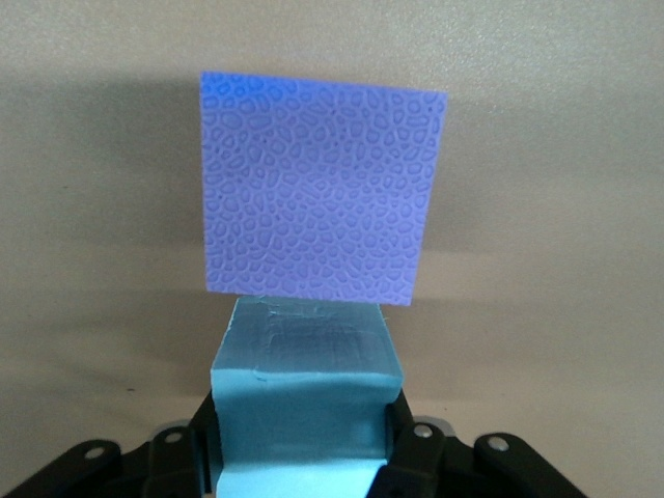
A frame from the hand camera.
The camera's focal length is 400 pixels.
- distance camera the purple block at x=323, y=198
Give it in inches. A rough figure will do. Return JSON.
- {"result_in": 4}
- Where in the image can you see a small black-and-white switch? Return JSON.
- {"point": null}
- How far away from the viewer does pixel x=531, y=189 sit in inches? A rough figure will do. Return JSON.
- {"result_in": 7}
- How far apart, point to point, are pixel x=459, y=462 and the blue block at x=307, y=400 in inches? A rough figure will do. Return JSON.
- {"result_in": 2}
